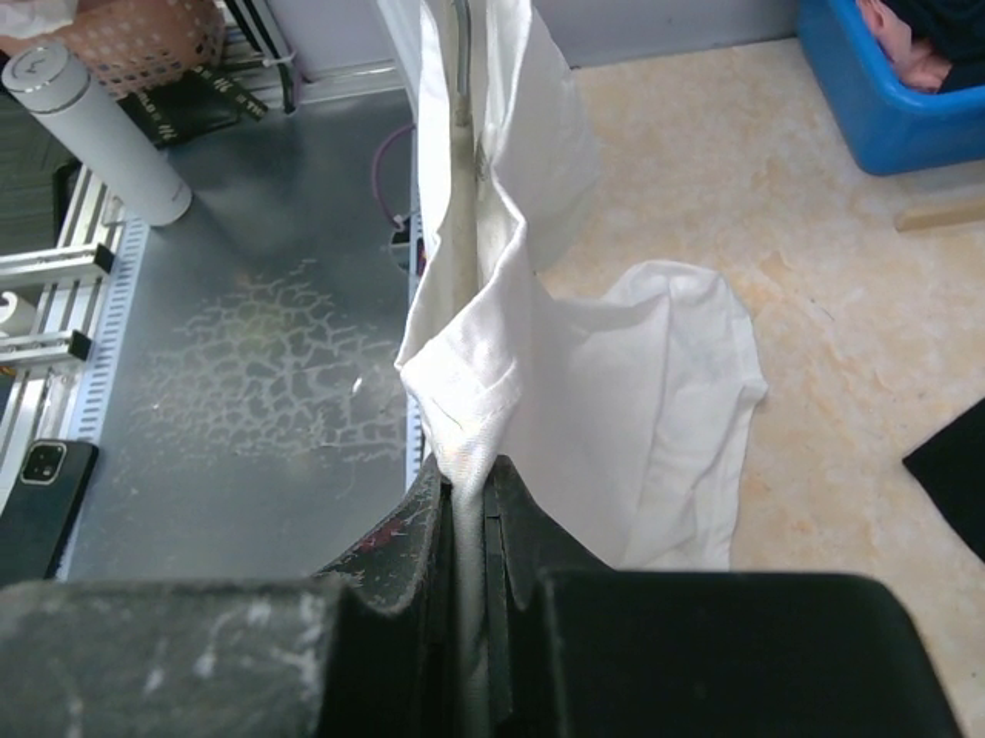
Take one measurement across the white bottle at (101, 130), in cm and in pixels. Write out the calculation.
Physical size ≈ 6.9 cm
Endpoints: (77, 156), (122, 110)
Size in pixels = √((122 - 77)² + (156 - 110)²) = 64 px
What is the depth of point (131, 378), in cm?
66.4
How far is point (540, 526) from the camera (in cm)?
9.3
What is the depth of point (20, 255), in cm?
74.4
